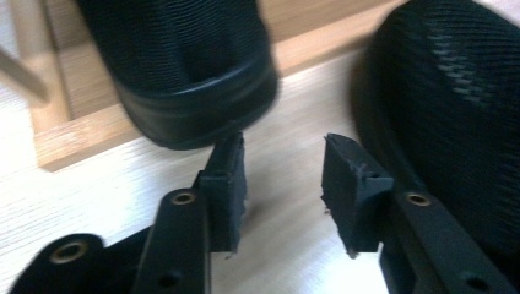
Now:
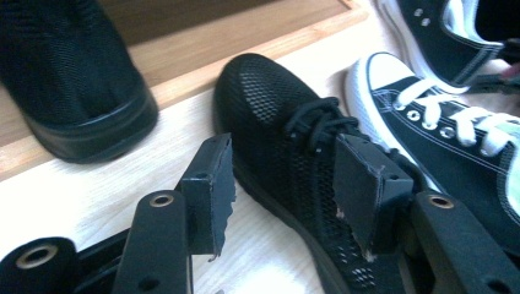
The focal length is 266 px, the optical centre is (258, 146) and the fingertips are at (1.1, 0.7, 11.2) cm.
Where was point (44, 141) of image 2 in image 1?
[132, 113]
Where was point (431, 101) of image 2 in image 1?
out of view
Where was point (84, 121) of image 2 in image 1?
[184, 88]
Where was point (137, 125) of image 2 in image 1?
[255, 100]
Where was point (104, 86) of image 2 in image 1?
[220, 31]
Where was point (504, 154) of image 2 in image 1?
out of view
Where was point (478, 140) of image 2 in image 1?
out of view
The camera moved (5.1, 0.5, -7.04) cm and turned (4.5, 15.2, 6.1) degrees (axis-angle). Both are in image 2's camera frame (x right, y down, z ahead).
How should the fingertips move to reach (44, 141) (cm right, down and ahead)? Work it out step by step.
In image 1: (132, 113)
Lens distortion: small, but the parallax is too slight for a reliable depth
Estimated depth ≈ 18.1 cm
Right of the camera ≈ -14.7 cm
Down from the camera ≈ -0.4 cm
Offset = (right, down, depth) - fingertips = (-14.7, -0.4, 18.1) - (1.1, 0.7, 11.2) = (-15.8, -1.1, 6.9) cm
Is that point where the fingertips would close? no
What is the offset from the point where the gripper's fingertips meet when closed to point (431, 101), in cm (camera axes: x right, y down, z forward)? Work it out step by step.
In image 1: out of view, so can't triangulate
Estimated depth ≈ 25.1 cm
Right of the camera = (x - centre x) · depth / focal length = (431 - 258) · 25.1 / 266 = 16.3 cm
Down from the camera = (y - centre y) · depth / focal length = (101 - 146) · 25.1 / 266 = -4.2 cm
Offset = (right, down, depth) - fingertips = (16.3, -4.2, 25.1) - (1.1, 0.7, 11.2) = (15.2, -4.9, 13.9) cm
Is that point where the fingertips would close? no
